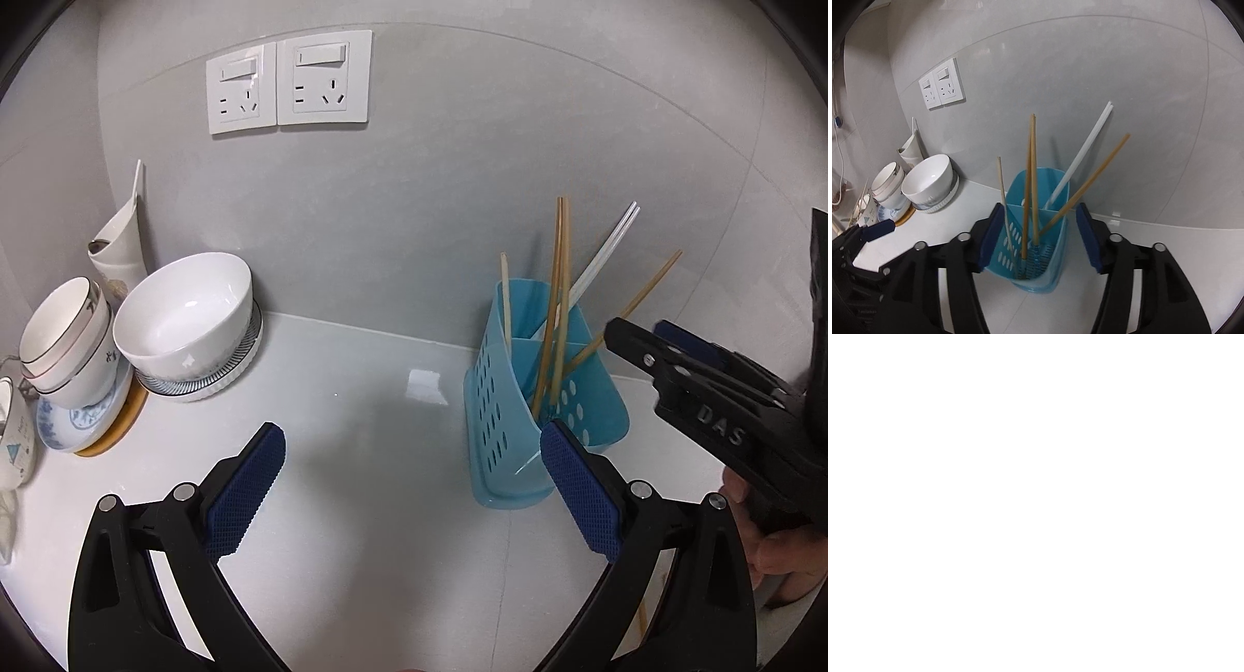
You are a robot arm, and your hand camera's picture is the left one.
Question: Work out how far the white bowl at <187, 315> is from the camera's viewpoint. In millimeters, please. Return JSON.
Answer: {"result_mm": 340}

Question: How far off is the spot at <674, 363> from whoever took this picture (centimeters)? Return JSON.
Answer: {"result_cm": 11.5}

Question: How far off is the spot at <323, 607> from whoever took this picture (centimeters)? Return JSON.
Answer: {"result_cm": 17.7}

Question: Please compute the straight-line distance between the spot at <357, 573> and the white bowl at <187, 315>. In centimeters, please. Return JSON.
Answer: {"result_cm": 35.8}

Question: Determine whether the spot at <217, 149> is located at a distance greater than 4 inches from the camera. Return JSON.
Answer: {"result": true}

